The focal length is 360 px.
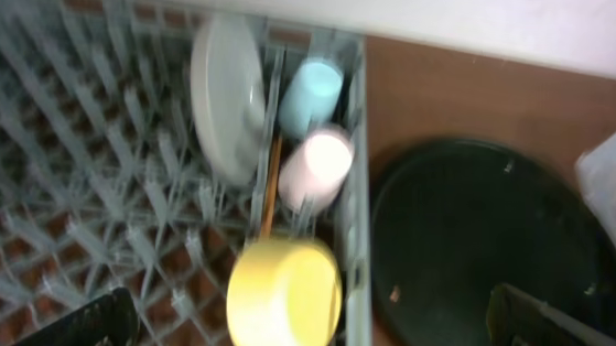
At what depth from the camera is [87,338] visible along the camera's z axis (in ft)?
0.245

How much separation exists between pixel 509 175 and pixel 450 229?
0.494 feet

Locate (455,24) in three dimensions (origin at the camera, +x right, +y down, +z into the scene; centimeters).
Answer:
(26.6, -26.7, 64.0)

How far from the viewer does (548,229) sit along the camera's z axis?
49.4 centimetres

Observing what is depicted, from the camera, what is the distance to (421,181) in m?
0.506

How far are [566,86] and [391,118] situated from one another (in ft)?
1.269

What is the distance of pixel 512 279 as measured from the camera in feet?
1.470

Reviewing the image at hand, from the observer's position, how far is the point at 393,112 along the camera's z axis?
1.875 ft

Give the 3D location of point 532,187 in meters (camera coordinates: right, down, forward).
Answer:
(0.339, 0.022, 0.528)

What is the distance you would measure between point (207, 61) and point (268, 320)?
0.225 m

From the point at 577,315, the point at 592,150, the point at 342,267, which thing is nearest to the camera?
the point at 342,267

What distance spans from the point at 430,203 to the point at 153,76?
1.384 ft

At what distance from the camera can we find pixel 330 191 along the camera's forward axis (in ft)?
1.307

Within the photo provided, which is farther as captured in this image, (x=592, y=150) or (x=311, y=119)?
(x=592, y=150)

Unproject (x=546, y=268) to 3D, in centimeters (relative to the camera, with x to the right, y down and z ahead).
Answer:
(31.6, 12.6, 46.2)

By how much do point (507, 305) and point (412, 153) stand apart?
1.495ft

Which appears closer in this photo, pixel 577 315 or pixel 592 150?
pixel 577 315

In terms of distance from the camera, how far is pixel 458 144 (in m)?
0.536

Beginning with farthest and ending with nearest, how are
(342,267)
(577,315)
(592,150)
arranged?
(592,150), (577,315), (342,267)

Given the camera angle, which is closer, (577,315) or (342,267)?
(342,267)

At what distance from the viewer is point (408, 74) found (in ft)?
2.041

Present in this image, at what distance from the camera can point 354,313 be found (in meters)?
0.325

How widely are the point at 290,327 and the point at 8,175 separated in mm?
370
